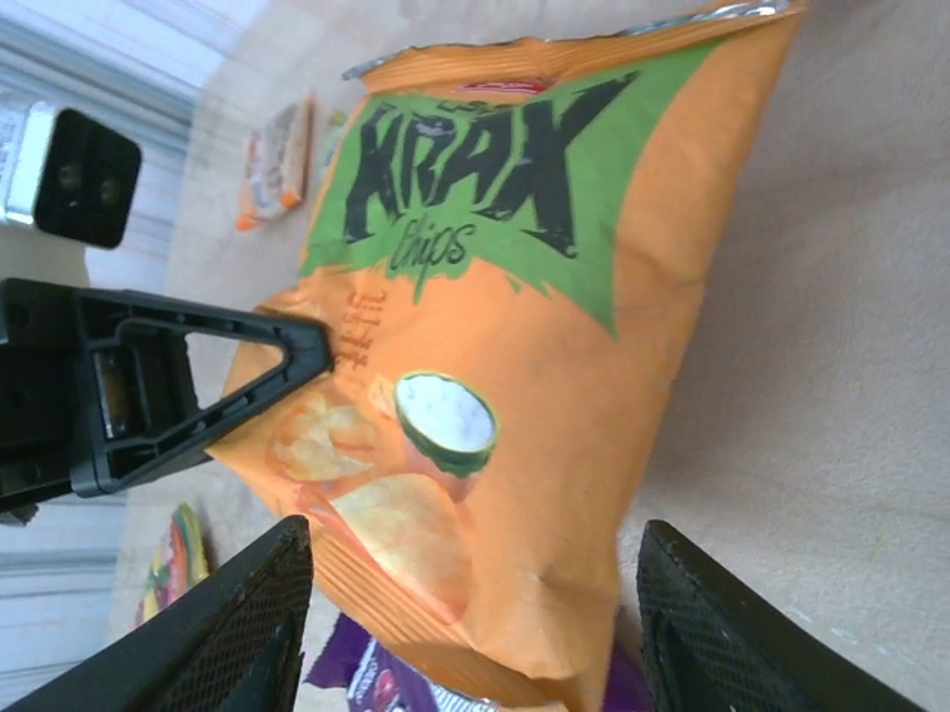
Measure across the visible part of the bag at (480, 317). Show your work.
Physical size: about 17.0 cm
Endpoints: (385, 646), (561, 42)
Size in pixels = sqrt((561 - 385)^2 + (646 - 42)^2) = 629 px
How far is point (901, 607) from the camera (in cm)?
13.2
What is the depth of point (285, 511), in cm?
17.8
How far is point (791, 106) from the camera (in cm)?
17.1
